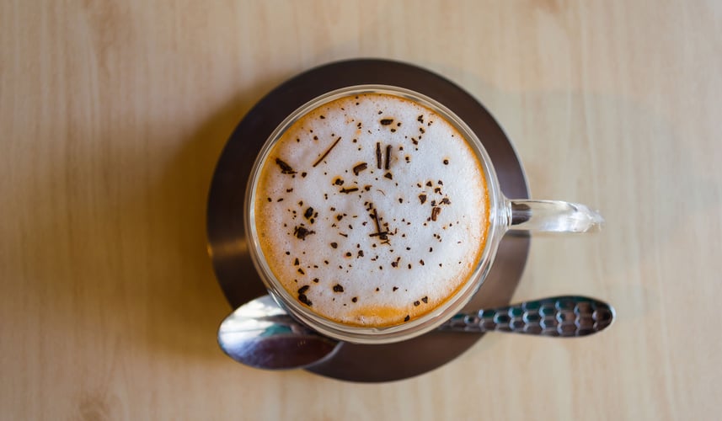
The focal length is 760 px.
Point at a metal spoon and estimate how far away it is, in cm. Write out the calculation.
Position in the image: (309, 346)
Edges: (218, 339), (612, 312)
Apparent size = √((612 − 218)² + (339 − 312)²) = 395 px
True size ≈ 16.0 cm
Distance = focal length × true size / apparent size = 760 × 16.0 / 395 = 30.8 cm
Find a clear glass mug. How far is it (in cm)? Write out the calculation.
Position in the image: (497, 229)
Edges: (249, 247), (598, 214)
Apparent size = √((598 − 249)² + (247 − 214)²) = 351 px
True size ≈ 12.8 cm
Distance = focal length × true size / apparent size = 760 × 12.8 / 351 = 27.7 cm
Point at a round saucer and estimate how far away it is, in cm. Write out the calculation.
Position in the image: (240, 168)
Edges: (253, 108), (478, 335)
Apparent size = √((478 − 253)² + (335 − 108)²) = 320 px
True size ≈ 13.1 cm
Distance = focal length × true size / apparent size = 760 × 13.1 / 320 = 31.1 cm
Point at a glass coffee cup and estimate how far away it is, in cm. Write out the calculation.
Position in the image: (381, 214)
Edges: (244, 214), (601, 219)
Apparent size = √((601 − 244)² + (219 − 214)²) = 357 px
True size ≈ 12.6 cm
Distance = focal length × true size / apparent size = 760 × 12.6 / 357 = 26.8 cm
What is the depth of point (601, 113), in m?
0.33
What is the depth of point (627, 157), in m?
0.33
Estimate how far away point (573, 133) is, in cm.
33.0
